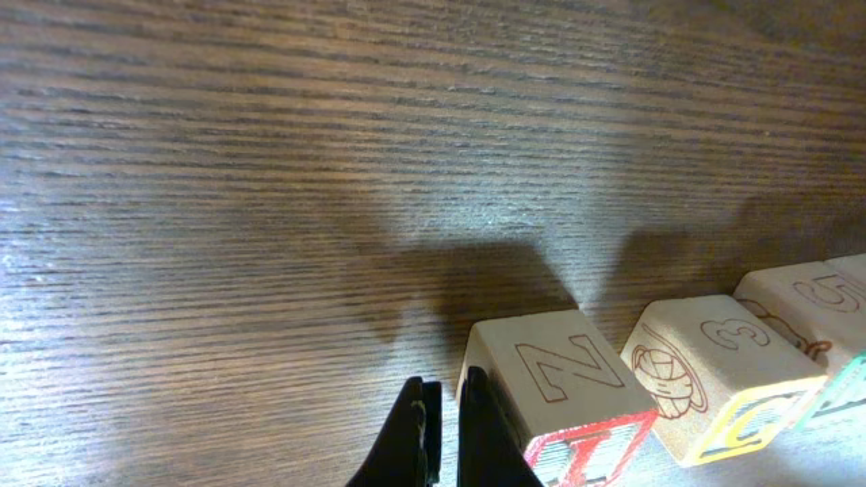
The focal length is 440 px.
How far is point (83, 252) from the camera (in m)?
0.068
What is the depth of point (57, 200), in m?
0.063
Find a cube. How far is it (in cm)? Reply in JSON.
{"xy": [804, 296], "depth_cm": 11.4}
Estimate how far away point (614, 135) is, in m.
0.085
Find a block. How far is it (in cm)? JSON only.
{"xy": [725, 376], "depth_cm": 9.6}
